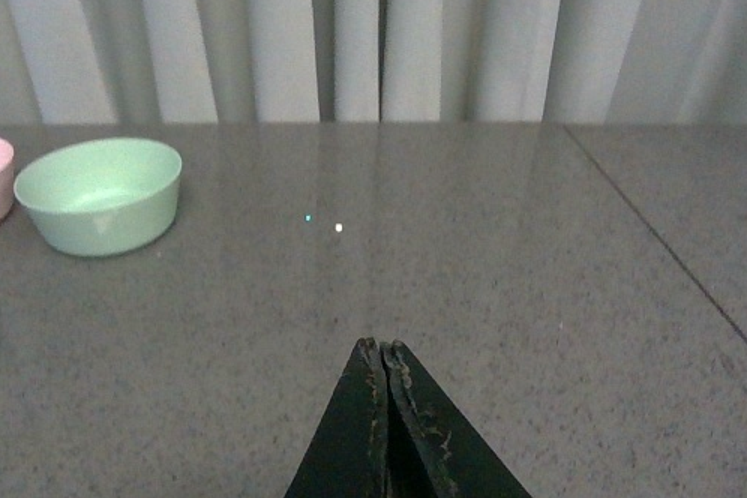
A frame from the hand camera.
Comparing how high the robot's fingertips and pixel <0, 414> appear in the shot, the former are higher.
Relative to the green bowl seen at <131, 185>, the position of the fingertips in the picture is lower.
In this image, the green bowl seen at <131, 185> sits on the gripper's left.
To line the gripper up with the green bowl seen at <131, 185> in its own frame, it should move 6.2 in to the left and 6.1 in down.
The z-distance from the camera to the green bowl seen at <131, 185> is 19.6 in.
